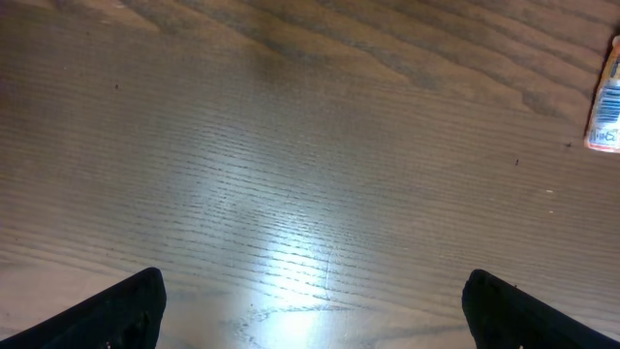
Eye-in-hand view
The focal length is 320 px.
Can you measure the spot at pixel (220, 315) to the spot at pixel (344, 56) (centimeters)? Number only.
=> 22.3
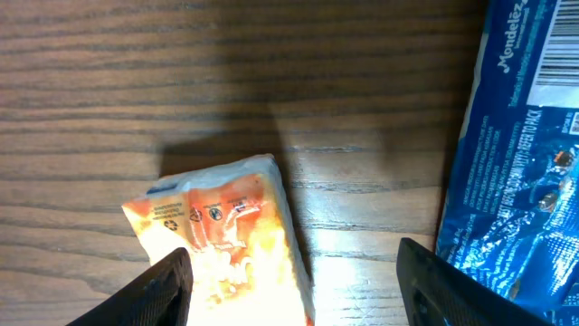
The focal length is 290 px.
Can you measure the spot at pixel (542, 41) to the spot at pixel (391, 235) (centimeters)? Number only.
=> 8.3
